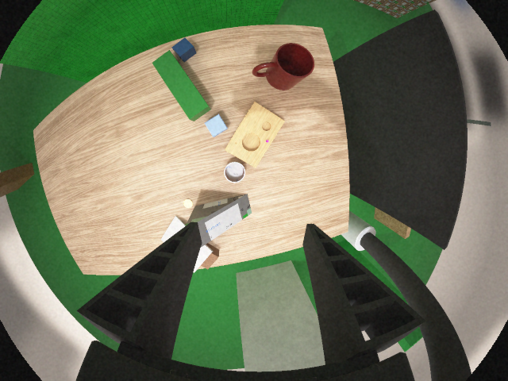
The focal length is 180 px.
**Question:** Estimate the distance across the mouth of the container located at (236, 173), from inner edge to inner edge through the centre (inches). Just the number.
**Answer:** 1.6

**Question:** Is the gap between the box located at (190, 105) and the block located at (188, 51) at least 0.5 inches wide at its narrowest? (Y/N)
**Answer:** N

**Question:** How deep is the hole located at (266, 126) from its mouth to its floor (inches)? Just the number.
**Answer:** 0.3

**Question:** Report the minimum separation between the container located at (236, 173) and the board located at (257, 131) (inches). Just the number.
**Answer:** 0.3

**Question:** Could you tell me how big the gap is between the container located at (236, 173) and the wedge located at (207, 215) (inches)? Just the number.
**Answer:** 1.5

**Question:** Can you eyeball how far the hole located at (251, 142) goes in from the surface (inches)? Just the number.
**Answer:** 0.5

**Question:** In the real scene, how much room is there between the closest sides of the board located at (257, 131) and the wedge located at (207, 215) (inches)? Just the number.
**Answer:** 2.4

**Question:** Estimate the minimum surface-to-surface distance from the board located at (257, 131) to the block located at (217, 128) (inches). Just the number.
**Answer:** 0.7

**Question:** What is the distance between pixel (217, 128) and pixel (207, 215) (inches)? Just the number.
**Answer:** 6.6

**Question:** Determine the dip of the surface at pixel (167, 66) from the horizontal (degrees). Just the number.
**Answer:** 0

